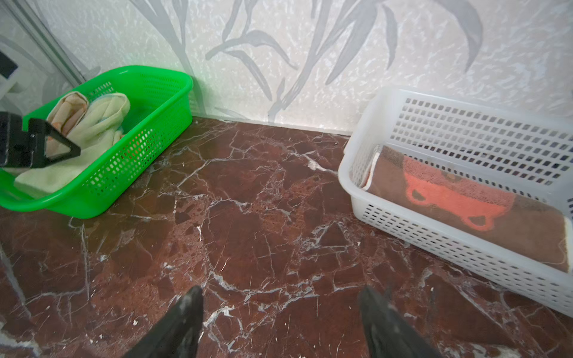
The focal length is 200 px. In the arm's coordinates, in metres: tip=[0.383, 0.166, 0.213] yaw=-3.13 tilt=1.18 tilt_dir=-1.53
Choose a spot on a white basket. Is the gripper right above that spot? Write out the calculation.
White basket: pixel (464, 124)
Where the gripper would land: (290, 339)
Offset right in the picture: about 0.318 m
Offset up in the picture: about 0.271 m
Picture right, in the arm's axes = (cos(yaw), sin(yaw)) = (cos(-3.13), sin(-3.13)) = (-1.000, -0.012)
Picture up, in the arm's axes = (-sin(yaw), cos(yaw)) = (0.012, -1.000)
Move = offset right * picture right + offset up * picture up = 0.318 * (-1.000, -0.012) + 0.271 * (0.012, -1.000) = (-0.315, -0.275) m
Goal = tip + move = (0.383, 0.166) + (-0.315, -0.275) = (0.068, -0.109) m
Distance to move = sqrt((-0.315)^2 + (-0.275)^2) = 0.418 m
Lined up (within 0.02 m)? 0.418 >= 0.02, so no
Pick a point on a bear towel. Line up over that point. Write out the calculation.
Bear towel: pixel (449, 199)
Where the gripper would land: (290, 339)
Offset right in the picture: about 0.265 m
Offset up in the picture: about 0.165 m
Picture right, in the arm's axes = (cos(yaw), sin(yaw)) = (cos(-3.13), sin(-3.13)) = (-1.000, -0.012)
Picture up, in the arm's axes = (-sin(yaw), cos(yaw)) = (0.012, -1.000)
Move = offset right * picture right + offset up * picture up = 0.265 * (-1.000, -0.012) + 0.165 * (0.012, -1.000) = (-0.263, -0.168) m
Goal = tip + move = (0.383, 0.166) + (-0.263, -0.168) = (0.120, -0.002) m
Distance to move = sqrt((-0.263)^2 + (-0.168)^2) = 0.312 m
Lined up already (within 0.02 m)? 0.312 >= 0.02, so no
